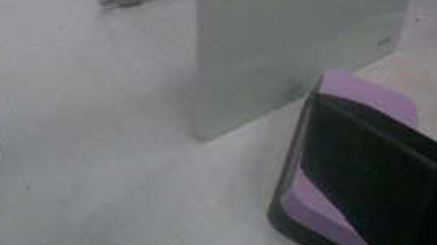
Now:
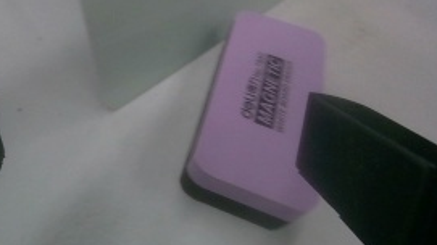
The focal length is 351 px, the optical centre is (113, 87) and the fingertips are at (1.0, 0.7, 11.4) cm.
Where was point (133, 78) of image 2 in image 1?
[225, 114]
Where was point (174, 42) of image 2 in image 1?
[264, 88]
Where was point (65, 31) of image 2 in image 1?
[161, 66]
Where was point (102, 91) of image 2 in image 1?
[198, 120]
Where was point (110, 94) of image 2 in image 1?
[204, 125]
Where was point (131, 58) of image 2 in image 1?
[227, 95]
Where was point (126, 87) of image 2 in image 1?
[218, 122]
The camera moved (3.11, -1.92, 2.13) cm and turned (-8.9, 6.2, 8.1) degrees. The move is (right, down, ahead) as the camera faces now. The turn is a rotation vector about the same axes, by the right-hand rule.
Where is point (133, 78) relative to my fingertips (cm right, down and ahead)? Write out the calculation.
Match in image 1: (225, 114)
Lens distortion: small
Without the rotation = (225, 114) rotated by (8.9, -6.2, -8.1) degrees = (184, 46)
Shift in x = 184 - 133 = 51 px
Pixels from centre = 184 - 113 = 71 px
Depth = (focal length * move right - pixels from centre * move ahead) / shift = (351 * 3.11 - 71 * 2.13) / 51 = (1091.61 - 151.23) / 51 = 940.38 / 51 = 18.4 cm
Right of the camera = (x - centre x) * depth / focal length = (133 - 113) * 18.4 / 351 = 1.0 cm
Down from the camera = (y - centre y) * depth / focal length = (78 - 87) * 18.4 / 351 = -0.5 cm
From the fingertips = (right, down, depth) - fingertips = (1.0, -0.5, 18.4) - (1.0, 0.7, 11.4) = (0.0, -1.2, 7.0) cm
Between the fingers? no
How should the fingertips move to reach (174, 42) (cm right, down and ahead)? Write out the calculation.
Match in image 1: (264, 88)
Lens distortion: small
Without the rotation = (264, 88) rotated by (8.9, -6.2, -8.1) degrees = (218, 16)
Shift in x = 218 - 174 = 44 px
Pixels from centre = 218 - 113 = 105 px
Depth = (focal length * move right - pixels from centre * move ahead) / shift = (351 * 3.11 - 105 * 2.13) / 44 = (1091.61 - 223.65) / 44 = 867.96 / 44 = 19.7 cm
Right of the camera = (x - centre x) * depth / focal length = (174 - 113) * 19.7 / 351 = 3.4 cm
Down from the camera = (y - centre y) * depth / focal length = (42 - 87) * 19.7 / 351 = -2.5 cm
From the fingertips = (right, down, depth) - fingertips = (3.4, -2.5, 19.7) - (1.0, 0.7, 11.4) = (2.4, -3.2, 8.3) cm
Between the fingers? no
